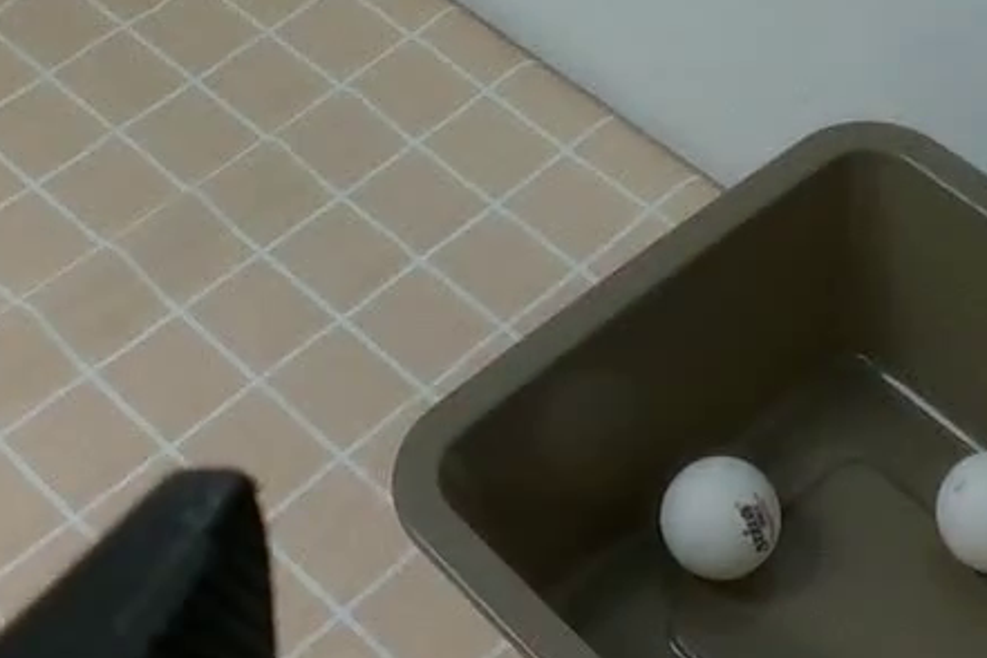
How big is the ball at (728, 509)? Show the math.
Actual span ~ 4.0 cm
Edges: (677, 561), (763, 475)
Span in the image = sqrt((763 - 677)**2 + (561 - 475)**2) = 122 px
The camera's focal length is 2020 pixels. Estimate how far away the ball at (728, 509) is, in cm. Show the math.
Distance = focal length * actual span / span in the image = 2020 * 4.0 / 122 = 66.2 cm
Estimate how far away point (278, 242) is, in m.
0.792
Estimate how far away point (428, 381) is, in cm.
74.6
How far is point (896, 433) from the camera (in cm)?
72.6
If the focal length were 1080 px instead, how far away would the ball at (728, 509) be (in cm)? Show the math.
Distance = focal length * actual span / span in the image = 1080 * 4.0 / 122 = 35.4 cm
